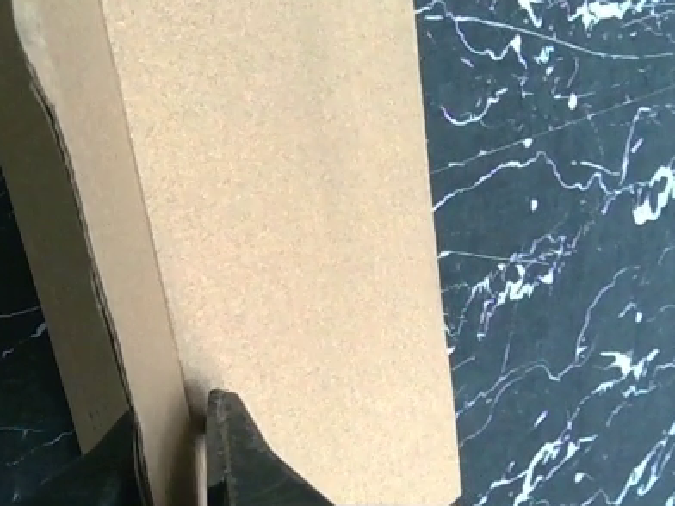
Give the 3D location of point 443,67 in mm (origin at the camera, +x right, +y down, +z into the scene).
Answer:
(36, -65, 281)

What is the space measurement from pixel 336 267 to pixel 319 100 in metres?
0.038

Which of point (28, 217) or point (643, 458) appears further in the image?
point (643, 458)

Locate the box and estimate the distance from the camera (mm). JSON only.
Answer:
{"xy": [266, 157], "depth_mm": 158}

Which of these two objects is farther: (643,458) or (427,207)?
(643,458)

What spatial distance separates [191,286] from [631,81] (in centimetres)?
29.7

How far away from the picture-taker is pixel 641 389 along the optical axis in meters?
0.435

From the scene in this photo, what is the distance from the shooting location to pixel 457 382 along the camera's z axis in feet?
1.022

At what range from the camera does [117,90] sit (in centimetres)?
13.1

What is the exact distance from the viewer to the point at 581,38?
343mm

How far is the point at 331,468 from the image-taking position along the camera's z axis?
181mm

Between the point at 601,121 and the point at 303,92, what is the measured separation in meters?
0.235

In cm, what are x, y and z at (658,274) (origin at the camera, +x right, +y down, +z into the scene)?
(16.9, 1.3, 42.8)

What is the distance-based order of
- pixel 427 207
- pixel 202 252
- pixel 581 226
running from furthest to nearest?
1. pixel 581 226
2. pixel 427 207
3. pixel 202 252

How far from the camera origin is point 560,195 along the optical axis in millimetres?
347

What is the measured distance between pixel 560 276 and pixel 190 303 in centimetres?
24.7

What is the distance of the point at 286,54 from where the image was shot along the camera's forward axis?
161 millimetres

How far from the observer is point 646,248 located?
1.360 feet
